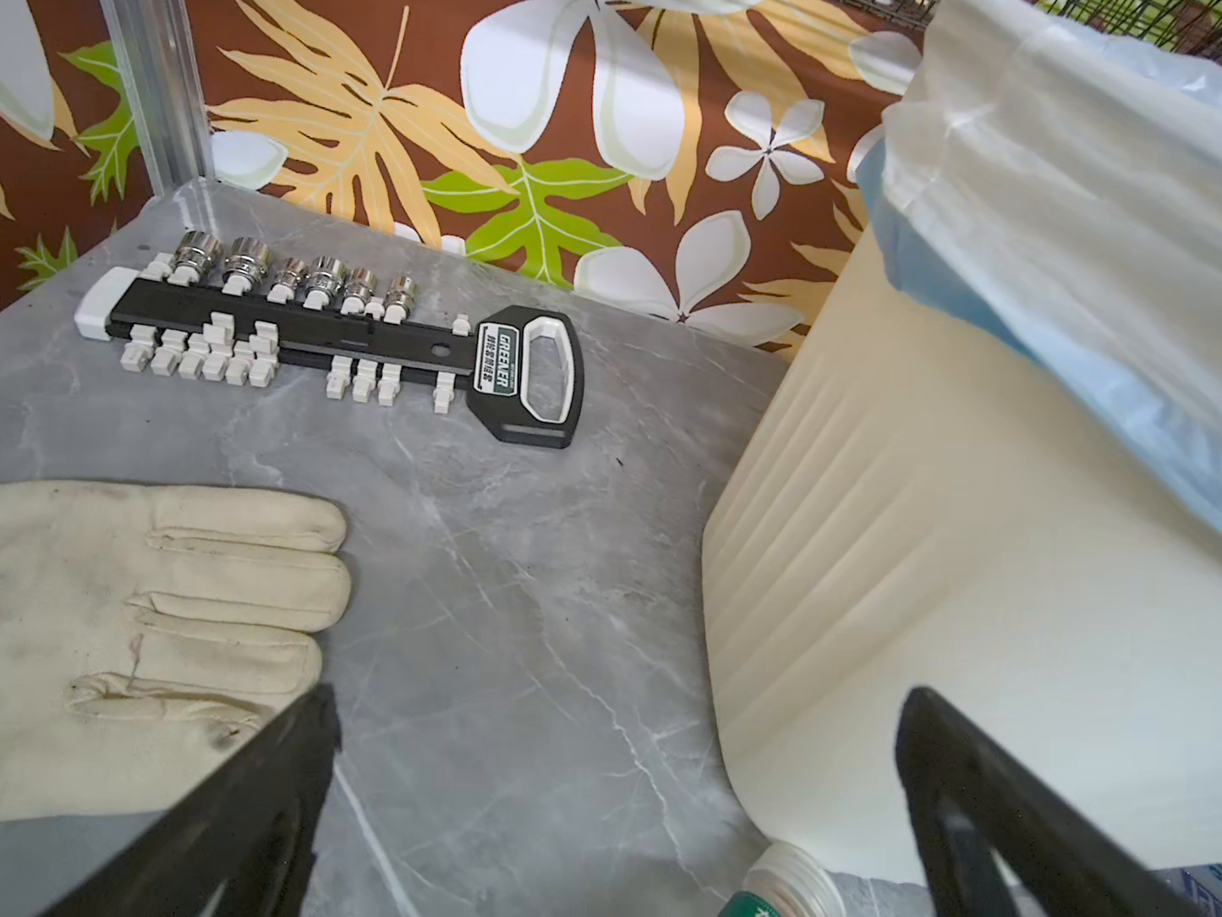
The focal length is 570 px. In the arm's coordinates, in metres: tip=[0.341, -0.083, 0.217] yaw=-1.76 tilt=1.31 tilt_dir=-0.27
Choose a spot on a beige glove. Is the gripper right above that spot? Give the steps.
Beige glove: at (56, 644)
Where the gripper would land: below the image
Gap right in the image ≈ -0.183 m
Gap up in the image ≈ 0.077 m
Image right, in the arm's axes = (cos(yaw), sin(yaw)) = (cos(-1.76), sin(-1.76)) = (-0.188, -0.982)
Image up, in the arm's axes = (-sin(yaw), cos(yaw)) = (0.982, -0.188)
Move = gap right × image right + gap up × image up = -0.183 × (-0.188, -0.982) + 0.077 × (0.982, -0.188) = (0.110, 0.165) m
Goal = tip + move = (0.341, -0.083) + (0.110, 0.165) = (0.451, 0.082) m
Distance to move = √(0.110² + 0.165²) = 0.198 m
Lined up (within 0.02 m)? 0.198 ≥ 0.02, so no
